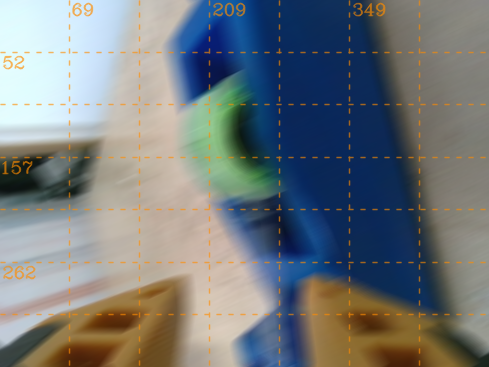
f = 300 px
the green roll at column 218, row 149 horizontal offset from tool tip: Left by 8 mm
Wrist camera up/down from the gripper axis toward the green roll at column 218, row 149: Up
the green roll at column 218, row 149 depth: 95 mm
